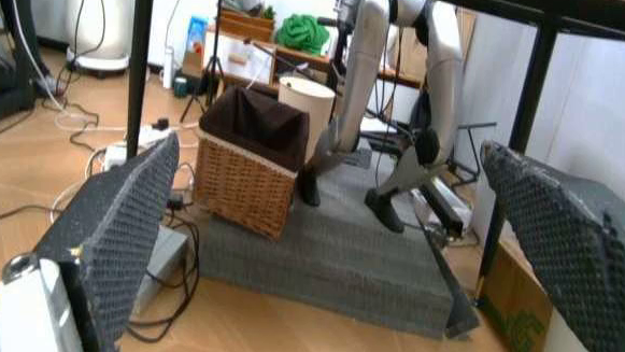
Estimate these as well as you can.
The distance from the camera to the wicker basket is 42 inches.
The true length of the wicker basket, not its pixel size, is 11 inches.
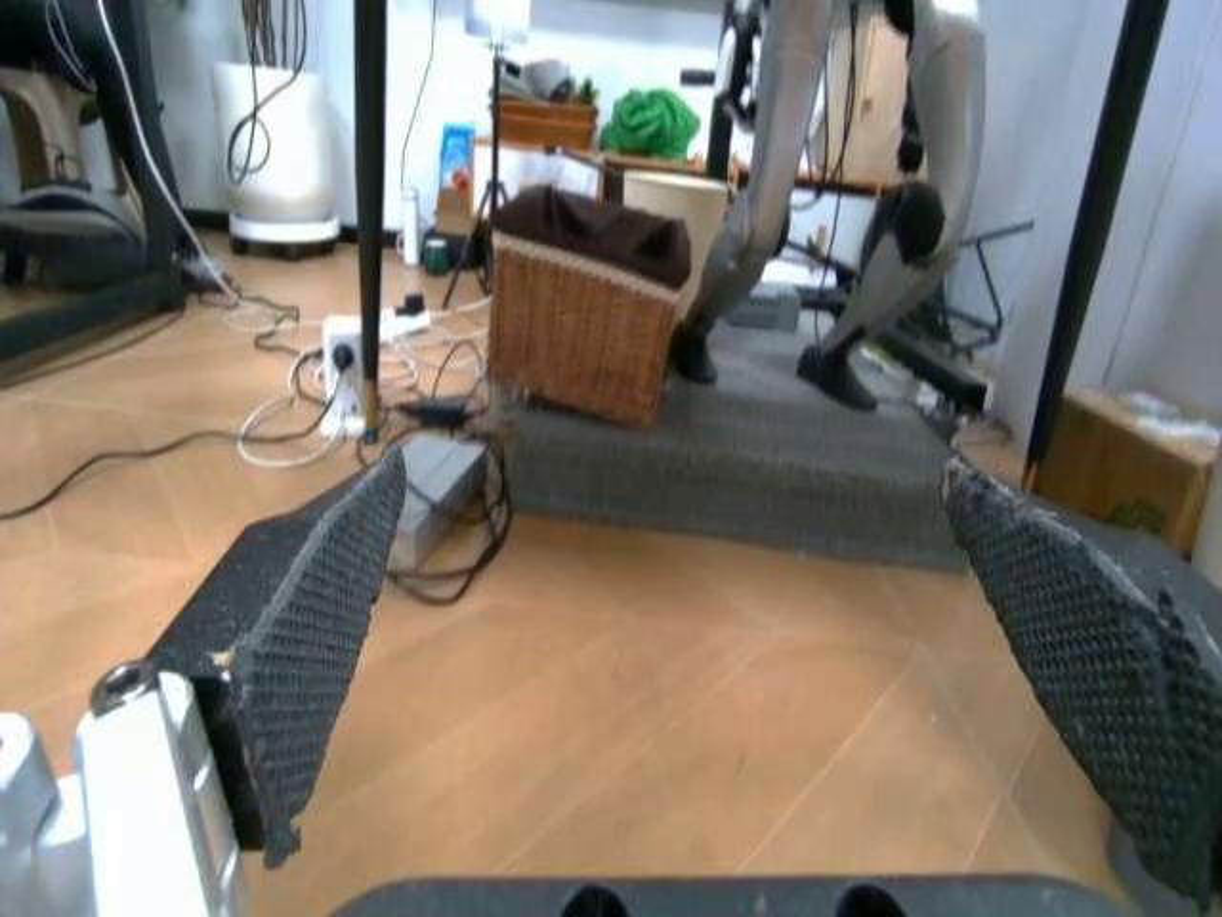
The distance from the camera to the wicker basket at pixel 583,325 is 39 inches.
